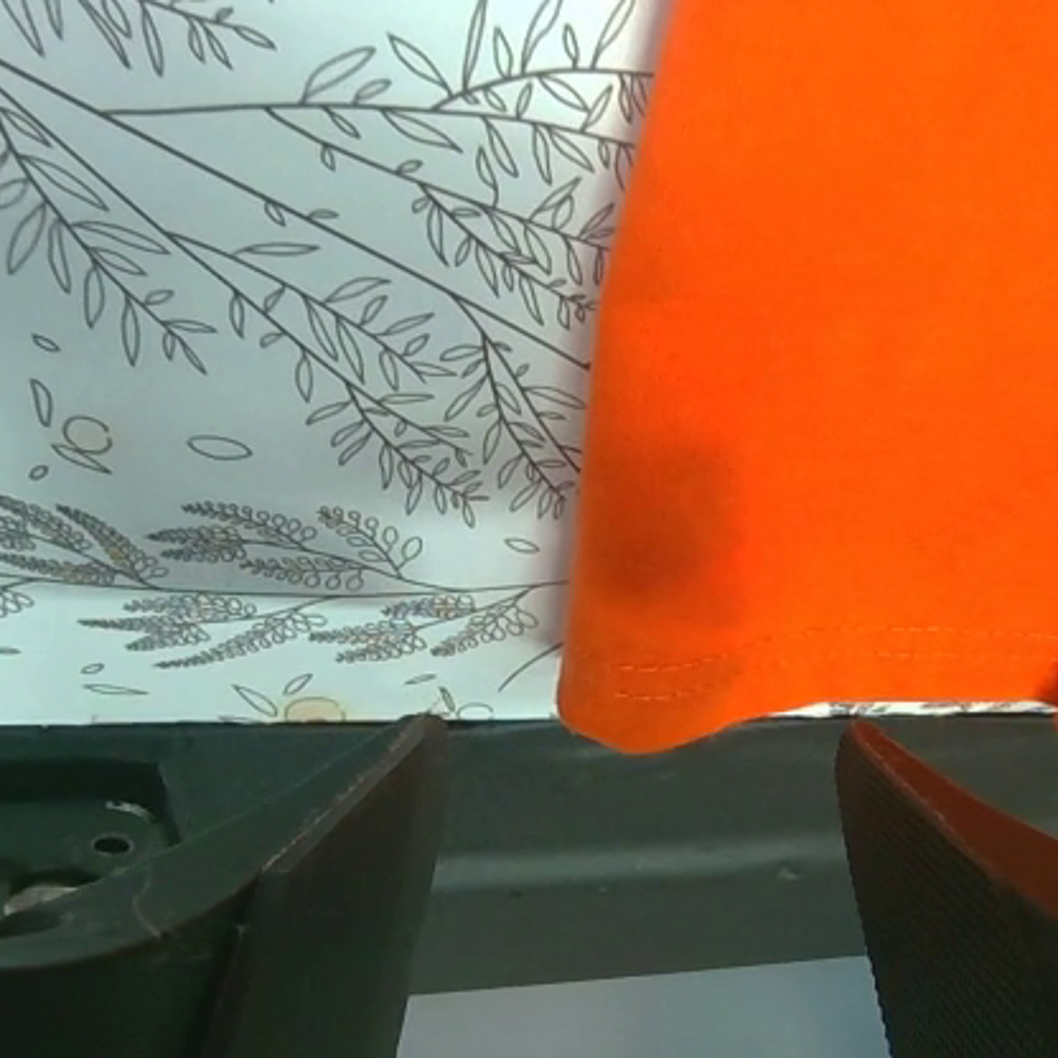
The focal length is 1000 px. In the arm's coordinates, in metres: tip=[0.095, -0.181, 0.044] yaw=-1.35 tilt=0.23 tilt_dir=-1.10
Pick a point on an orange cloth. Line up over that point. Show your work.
Orange cloth: at (1036, 362)
Where the gripper would land: (605, 638)
Error right in the image ≈ 0.067 m
Error up in the image ≈ 0.040 m
Image right, in the arm's axes = (cos(yaw), sin(yaw)) = (cos(-1.35), sin(-1.35)) = (0.219, -0.976)
Image up, in the arm's axes = (-sin(yaw), cos(yaw)) = (0.976, 0.219)
Move = error right × image right + error up × image up = 0.067 × (0.219, -0.976) + 0.040 × (0.976, 0.219) = (0.054, -0.057) m
New position = tip + move = (0.095, -0.181) + (0.054, -0.057) = (0.149, -0.238) m
Distance to move = √(0.054² + (-0.057)²) = 0.079 m
Lined up before moving (within 0.02 m)? 0.079 ≥ 0.02, so no
